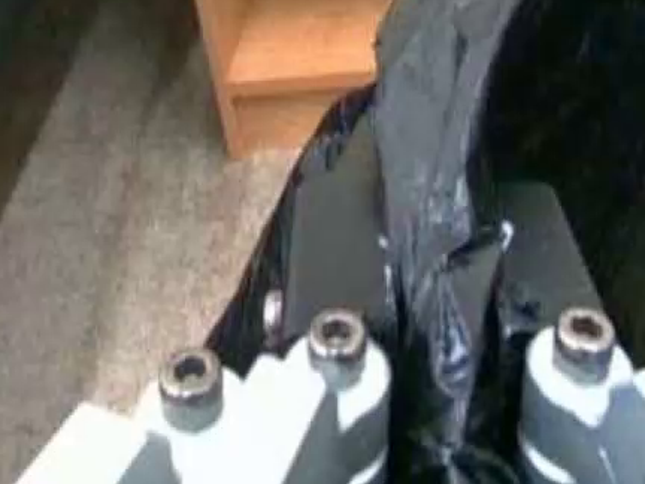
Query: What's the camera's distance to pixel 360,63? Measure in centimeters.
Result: The camera is 64.4cm from pixel 360,63.
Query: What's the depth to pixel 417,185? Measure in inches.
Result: 4.2in or so.
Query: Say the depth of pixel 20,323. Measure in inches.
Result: 24.8in from the camera.
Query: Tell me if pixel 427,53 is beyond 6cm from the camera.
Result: yes
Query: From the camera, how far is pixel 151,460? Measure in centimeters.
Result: I'd say 8.4cm.
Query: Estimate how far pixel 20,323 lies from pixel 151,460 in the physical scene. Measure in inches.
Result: Just about 23.4in.
